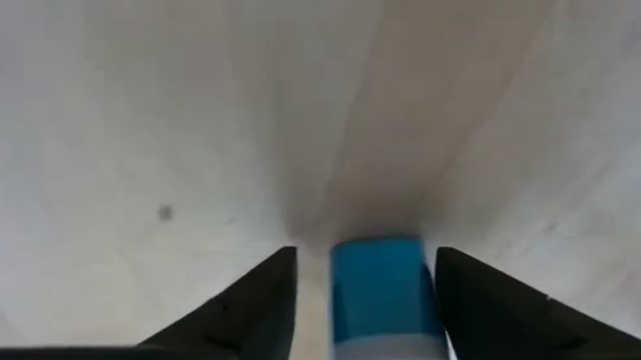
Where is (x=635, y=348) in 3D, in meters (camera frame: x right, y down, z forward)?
(0.045, 0.024, 0.056)

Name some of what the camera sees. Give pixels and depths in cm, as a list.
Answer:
- small blue charger plug (381,305): 9.2 cm

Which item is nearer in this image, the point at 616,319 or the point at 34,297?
the point at 34,297

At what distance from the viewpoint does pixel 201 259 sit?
112 mm

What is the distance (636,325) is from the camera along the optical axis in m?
0.156

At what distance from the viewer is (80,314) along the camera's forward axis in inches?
5.24

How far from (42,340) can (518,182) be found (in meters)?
0.168

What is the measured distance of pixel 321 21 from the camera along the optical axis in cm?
6.4

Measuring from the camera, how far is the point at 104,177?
3.43 inches

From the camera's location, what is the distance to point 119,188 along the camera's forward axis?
0.090 m

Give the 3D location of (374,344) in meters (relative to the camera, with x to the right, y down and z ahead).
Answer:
(0.012, 0.035, 0.086)

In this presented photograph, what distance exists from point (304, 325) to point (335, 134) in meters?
0.089

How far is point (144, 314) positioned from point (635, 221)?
14.9cm

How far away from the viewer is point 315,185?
9.1 cm

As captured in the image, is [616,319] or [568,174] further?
[616,319]

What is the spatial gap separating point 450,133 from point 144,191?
0.067 m

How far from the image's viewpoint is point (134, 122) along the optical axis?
7.7 centimetres

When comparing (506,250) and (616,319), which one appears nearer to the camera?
(506,250)
